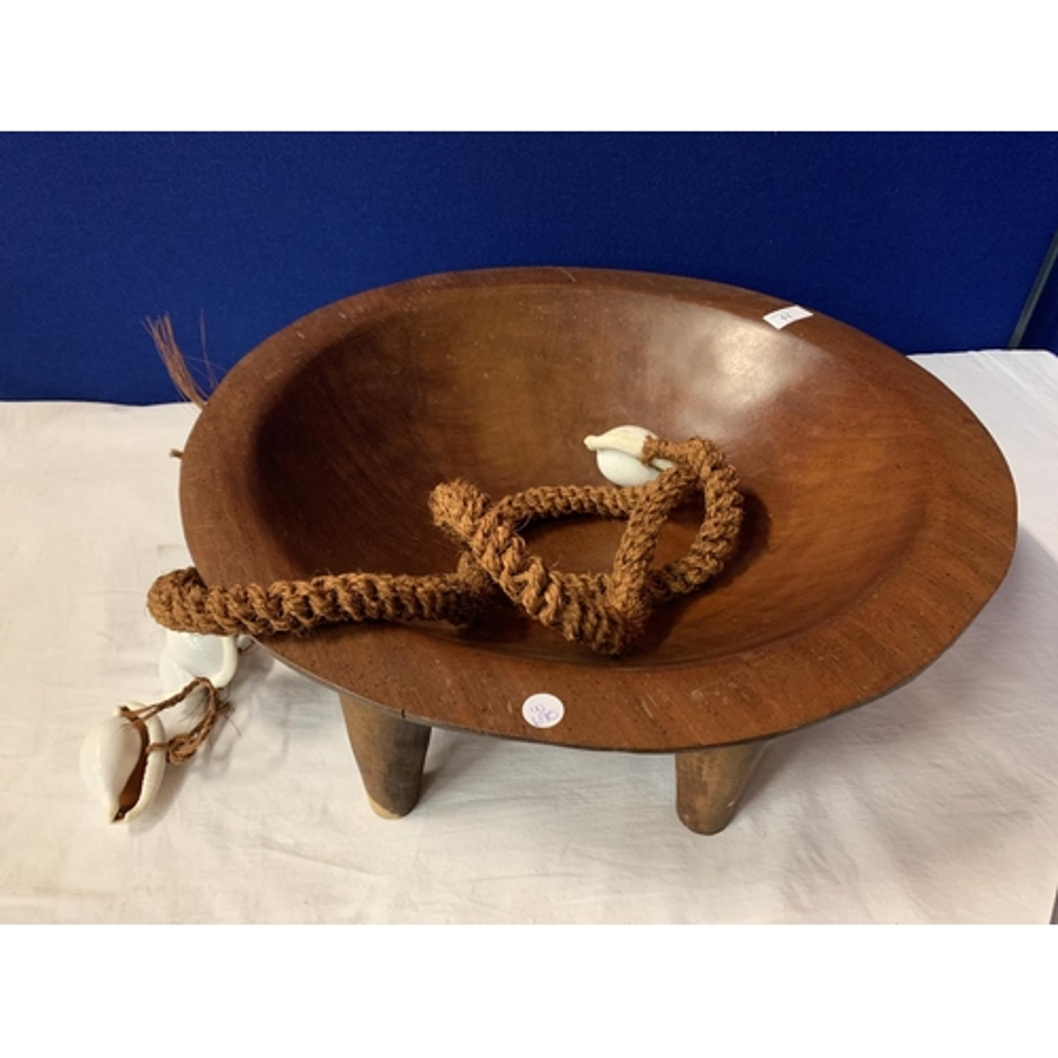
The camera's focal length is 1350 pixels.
Input: Tell me how wide the carved wooden leg at <386, 756> is. No need to be exact.
Output: The carved wooden leg at <386, 756> is approximately 40 millimeters in width.
Input: Jaw opening for the white shell on rope at <123, 764>? No need to be exact.
Output: The white shell on rope at <123, 764> has a width of 48 millimeters.
Input: How far from the camera would you say the white shell on rope at <123, 764> is? No need to be exact.
Output: The z-distance from the camera to the white shell on rope at <123, 764> is 774 millimeters.
Input: How far from the camera would you say the carved wooden leg at <386, 756> is? No need to be exact.
Output: From the viewpoint of this photo, the carved wooden leg at <386, 756> is 730 millimeters away.
